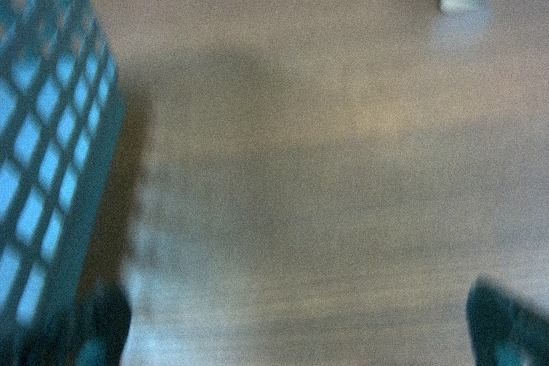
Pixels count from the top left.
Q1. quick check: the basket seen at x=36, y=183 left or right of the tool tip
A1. left

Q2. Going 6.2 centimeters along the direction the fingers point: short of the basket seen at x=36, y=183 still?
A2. yep

